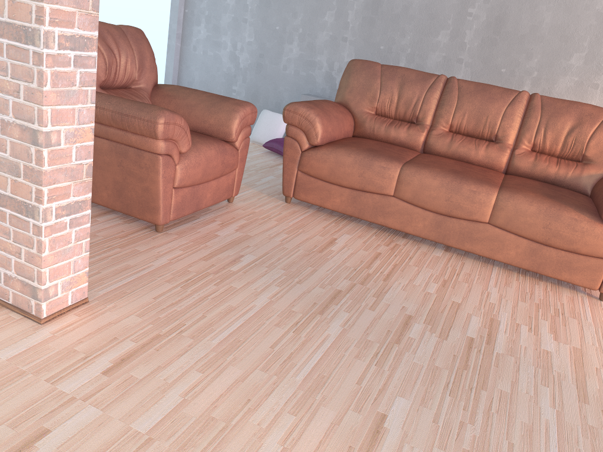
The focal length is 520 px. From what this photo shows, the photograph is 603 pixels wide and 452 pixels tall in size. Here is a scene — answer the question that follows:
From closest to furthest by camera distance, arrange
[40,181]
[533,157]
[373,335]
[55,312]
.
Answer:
[40,181] → [55,312] → [373,335] → [533,157]

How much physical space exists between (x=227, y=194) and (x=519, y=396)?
6.33 feet

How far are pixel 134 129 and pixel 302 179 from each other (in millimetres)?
1233

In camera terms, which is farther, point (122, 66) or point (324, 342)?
point (122, 66)

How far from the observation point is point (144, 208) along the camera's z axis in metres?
2.58

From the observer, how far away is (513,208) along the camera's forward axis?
2859mm

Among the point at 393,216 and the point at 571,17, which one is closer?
the point at 393,216

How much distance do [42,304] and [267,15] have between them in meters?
4.02

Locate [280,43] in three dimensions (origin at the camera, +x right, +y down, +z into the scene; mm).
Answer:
(-206, -1755, 5014)

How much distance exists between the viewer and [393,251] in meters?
2.98

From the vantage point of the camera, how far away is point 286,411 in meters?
1.56

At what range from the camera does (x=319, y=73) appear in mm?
4928

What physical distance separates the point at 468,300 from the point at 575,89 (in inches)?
99.7

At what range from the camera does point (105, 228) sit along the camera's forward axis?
2572 mm

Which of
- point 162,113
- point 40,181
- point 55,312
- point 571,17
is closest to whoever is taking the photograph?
point 40,181

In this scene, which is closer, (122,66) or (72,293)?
(72,293)

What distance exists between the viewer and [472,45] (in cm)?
434

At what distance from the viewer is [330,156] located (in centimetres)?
321

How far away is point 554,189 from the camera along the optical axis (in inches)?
123

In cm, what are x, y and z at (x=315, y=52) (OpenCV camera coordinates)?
(13, -163, 490)

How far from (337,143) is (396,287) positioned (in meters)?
1.18

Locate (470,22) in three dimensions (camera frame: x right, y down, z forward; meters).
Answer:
(1.39, -1.68, 4.30)

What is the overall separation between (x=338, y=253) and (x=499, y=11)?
2724 mm
